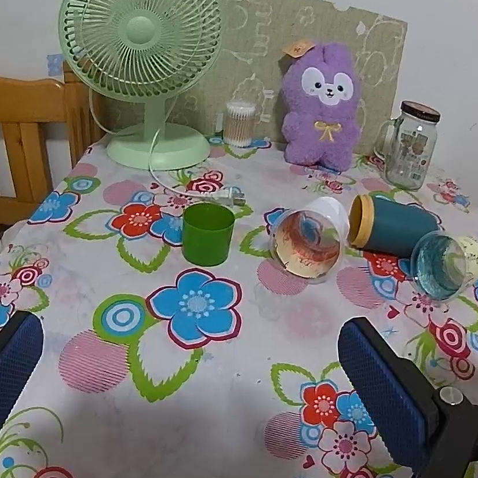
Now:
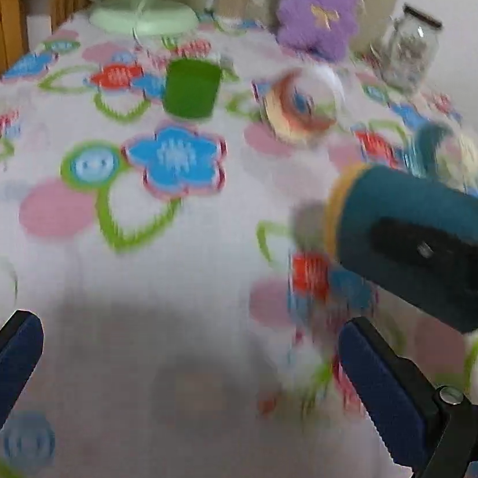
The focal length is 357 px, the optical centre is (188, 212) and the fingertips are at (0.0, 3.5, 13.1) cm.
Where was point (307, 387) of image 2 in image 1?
out of view
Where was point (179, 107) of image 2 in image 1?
[196, 257]
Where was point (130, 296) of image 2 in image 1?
[162, 437]
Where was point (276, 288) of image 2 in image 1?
[289, 420]
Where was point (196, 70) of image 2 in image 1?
[209, 217]
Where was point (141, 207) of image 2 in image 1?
[167, 357]
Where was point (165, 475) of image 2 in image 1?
out of view
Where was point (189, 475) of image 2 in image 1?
out of view
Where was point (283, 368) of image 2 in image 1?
out of view
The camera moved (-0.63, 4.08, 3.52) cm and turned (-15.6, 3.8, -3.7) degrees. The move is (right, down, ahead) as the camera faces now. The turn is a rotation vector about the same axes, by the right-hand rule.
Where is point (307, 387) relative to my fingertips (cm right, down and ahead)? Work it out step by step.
Same point in image 1: out of view, so can't triangulate
Estimated depth ≈ 17.3 cm
Right of the camera ≈ 6.6 cm
Down from the camera ≈ 9.7 cm
From the fingertips = (right, down, depth) - fingertips = (6.6, 9.7, 17.3) - (0.0, 3.5, 13.1) = (6.6, 6.2, 4.2) cm
Between the fingers? no
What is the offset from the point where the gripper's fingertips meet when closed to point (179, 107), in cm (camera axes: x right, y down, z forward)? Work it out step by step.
Same point in image 1: (196, 257)
Lens distortion: small
Without the rotation = (196, 257) rotated by (15.6, -3.8, 3.7) degrees = (172, 159)
Disparity in y = 159 - 107 = 52 px
Pixels from centre = 159 - 212 = -53 px
Depth = (focal length × move down - pixels from centre × move ahead) / disparity = (357 × 4.08 - (-53) × 3.52) / 52 = (1456.56 - (-186.56)) / 52 = 1643.12 / 52 = 31.6 cm
Right of the camera ≈ -0.8 cm
Down from the camera ≈ -9.6 cm
From the fingertips = (right, down, depth) - fingertips = (-0.8, -9.6, 31.6) - (0.0, 3.5, 13.1) = (-0.8, -13.1, 18.5) cm
Between the fingers? no
